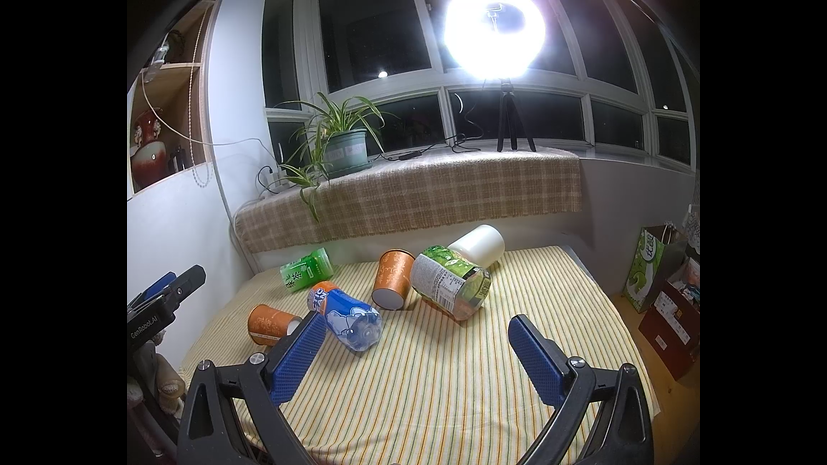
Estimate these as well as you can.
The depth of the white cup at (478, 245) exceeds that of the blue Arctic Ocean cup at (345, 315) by 10.1 cm.
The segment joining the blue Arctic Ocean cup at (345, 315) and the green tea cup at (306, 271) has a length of 22.2 cm.
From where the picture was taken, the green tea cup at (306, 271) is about 42.6 cm away.
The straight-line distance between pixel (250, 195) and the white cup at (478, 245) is 72.8 cm.
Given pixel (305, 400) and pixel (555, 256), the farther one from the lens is pixel (555, 256).
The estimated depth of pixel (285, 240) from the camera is 51.6 cm.
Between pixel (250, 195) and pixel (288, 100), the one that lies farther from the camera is pixel (288, 100).
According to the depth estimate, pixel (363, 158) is 56.7 cm from the camera.
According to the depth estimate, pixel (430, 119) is 103.2 cm from the camera.
